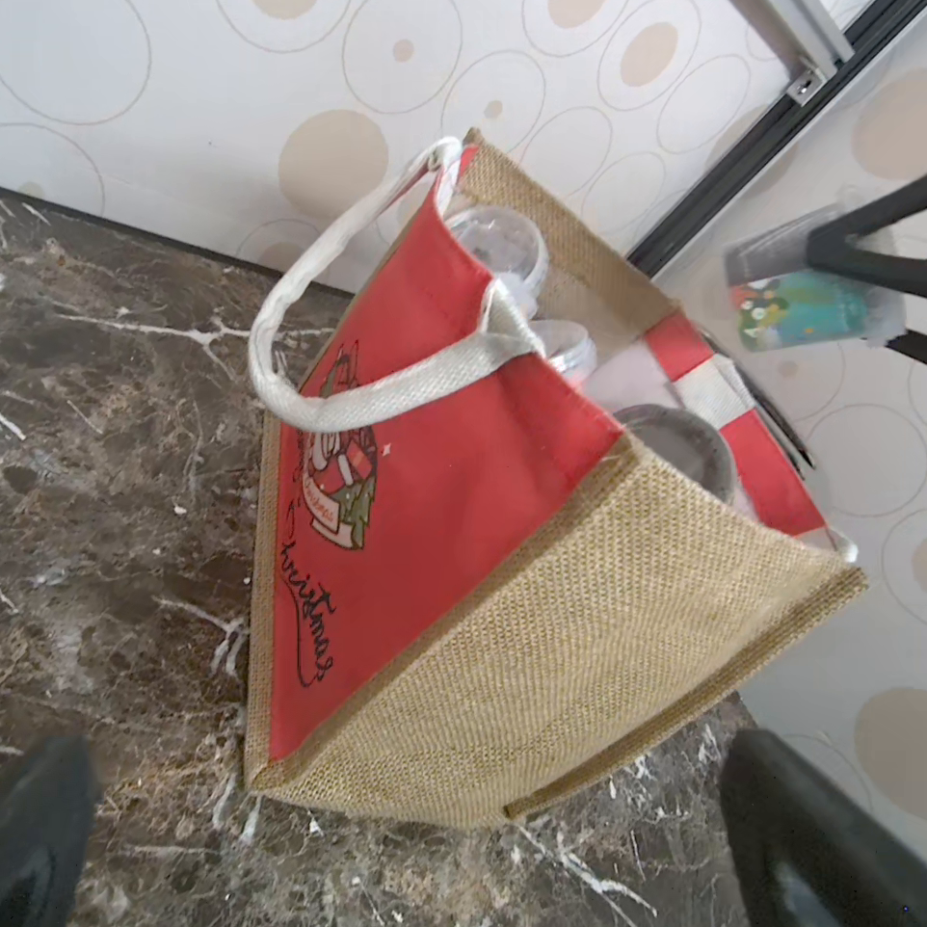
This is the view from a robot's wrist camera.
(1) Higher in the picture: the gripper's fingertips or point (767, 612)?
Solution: point (767, 612)
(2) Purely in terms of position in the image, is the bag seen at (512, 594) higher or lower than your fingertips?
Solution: higher
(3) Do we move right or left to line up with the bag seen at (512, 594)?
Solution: right
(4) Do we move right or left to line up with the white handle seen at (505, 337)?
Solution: right
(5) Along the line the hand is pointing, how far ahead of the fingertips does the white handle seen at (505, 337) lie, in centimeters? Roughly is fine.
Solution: 15
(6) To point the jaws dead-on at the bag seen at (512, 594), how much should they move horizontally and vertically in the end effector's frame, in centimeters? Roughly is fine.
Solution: right by 4, down by 8
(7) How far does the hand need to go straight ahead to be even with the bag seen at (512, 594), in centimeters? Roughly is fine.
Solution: 12
